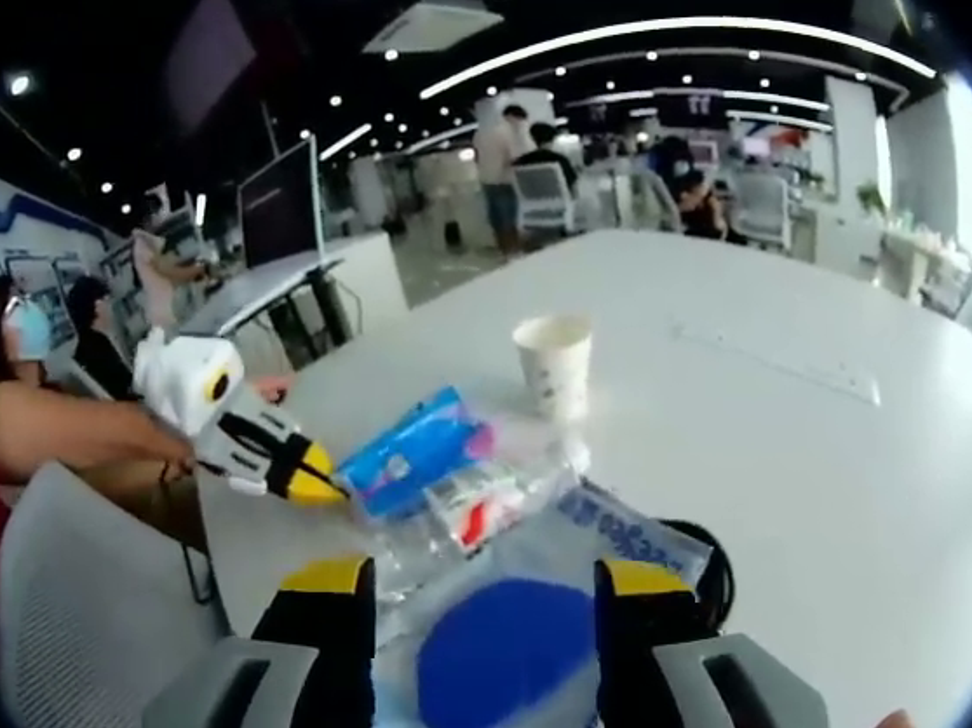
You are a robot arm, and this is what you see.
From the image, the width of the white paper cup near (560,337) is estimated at six centimetres.
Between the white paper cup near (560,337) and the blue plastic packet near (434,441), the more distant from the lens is the white paper cup.
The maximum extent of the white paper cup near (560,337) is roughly ten centimetres.
